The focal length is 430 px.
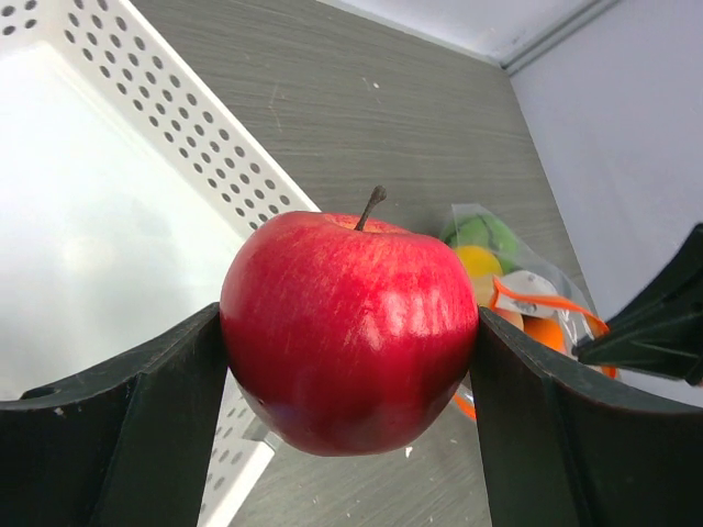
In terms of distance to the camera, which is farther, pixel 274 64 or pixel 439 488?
pixel 274 64

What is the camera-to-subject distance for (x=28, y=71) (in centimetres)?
28.5

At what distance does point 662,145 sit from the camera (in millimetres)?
693

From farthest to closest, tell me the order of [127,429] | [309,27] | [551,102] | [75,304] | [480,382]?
[551,102] → [309,27] → [75,304] → [480,382] → [127,429]

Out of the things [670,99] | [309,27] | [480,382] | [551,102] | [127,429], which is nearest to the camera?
[127,429]

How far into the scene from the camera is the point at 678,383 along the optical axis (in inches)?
28.12

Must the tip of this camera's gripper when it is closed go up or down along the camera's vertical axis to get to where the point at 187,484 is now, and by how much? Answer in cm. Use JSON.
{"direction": "down", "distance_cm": 3.9}

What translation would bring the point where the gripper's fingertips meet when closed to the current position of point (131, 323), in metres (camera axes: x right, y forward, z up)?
(-0.142, 0.131, -0.021)

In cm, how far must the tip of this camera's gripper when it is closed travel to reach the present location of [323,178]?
30.3

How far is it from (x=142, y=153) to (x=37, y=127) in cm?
6.4

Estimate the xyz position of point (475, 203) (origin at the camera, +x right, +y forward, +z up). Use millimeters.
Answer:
(171, 595, 85)

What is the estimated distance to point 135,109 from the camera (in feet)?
1.019

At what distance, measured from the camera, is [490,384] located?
117 mm

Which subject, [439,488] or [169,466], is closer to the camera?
[169,466]

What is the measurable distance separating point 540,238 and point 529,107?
0.309 m

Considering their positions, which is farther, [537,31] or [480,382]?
[537,31]

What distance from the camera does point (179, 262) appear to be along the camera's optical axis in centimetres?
31.3

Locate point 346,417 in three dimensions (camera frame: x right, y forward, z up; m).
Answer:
(-0.001, 0.106, -0.038)

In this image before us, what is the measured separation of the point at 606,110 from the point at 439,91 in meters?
0.336

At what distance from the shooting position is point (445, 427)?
0.434 meters

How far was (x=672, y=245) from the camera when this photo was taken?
70.0 centimetres

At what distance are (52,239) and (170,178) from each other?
0.094 meters

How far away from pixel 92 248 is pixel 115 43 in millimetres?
136

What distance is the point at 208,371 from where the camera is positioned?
123 millimetres

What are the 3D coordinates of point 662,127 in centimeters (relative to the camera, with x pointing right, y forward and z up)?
(50.5, 69.0, 22.3)

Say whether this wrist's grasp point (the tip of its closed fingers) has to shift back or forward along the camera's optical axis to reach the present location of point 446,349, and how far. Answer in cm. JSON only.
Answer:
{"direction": "back", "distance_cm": 3.9}

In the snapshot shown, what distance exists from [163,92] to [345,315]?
0.858 ft
